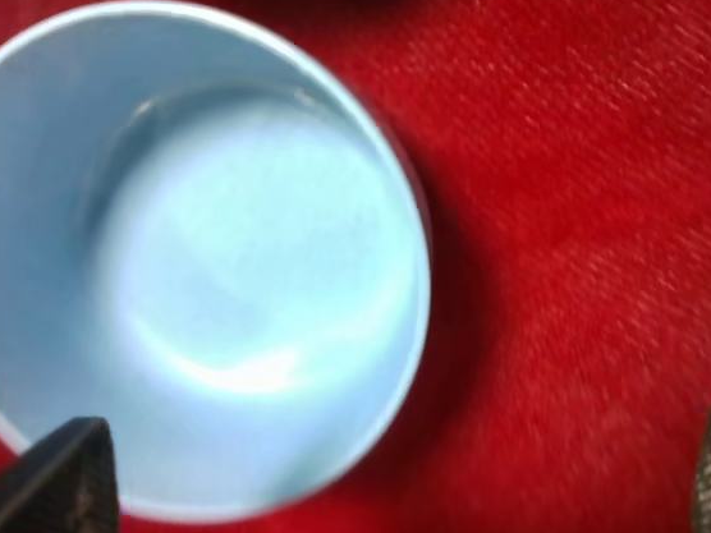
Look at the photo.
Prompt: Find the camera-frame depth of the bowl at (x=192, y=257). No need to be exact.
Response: around 215 mm

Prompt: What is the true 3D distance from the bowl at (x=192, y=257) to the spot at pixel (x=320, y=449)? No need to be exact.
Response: around 69 mm

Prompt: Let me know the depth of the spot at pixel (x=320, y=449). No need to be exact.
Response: around 177 mm

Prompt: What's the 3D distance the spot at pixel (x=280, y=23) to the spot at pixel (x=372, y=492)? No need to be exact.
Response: around 131 mm

